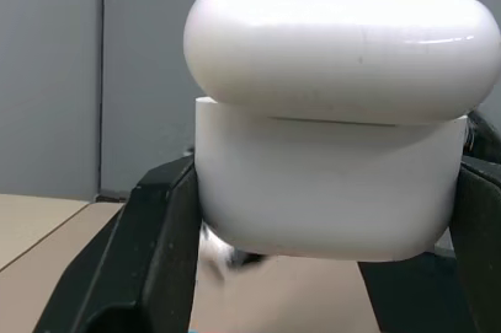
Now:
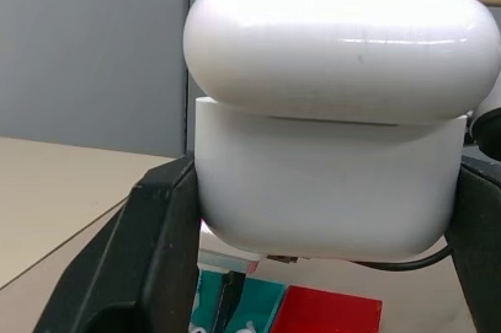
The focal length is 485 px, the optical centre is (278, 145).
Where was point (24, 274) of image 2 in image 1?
out of view
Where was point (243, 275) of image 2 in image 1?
hidden
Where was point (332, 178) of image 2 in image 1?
moved
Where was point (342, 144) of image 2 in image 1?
moved
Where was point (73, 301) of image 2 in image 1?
on the gripper
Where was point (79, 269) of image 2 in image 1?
on the gripper
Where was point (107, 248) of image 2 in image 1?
on the gripper
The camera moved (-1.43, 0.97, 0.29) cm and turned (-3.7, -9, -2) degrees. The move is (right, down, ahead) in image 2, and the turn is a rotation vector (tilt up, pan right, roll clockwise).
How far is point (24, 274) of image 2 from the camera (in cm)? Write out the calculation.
In image 1: out of view, so can't triangulate
Depth by eye ≈ 42.2 cm
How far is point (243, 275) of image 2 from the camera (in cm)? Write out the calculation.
In image 1: hidden, so can't triangulate
Depth by eye ≈ 34.7 cm
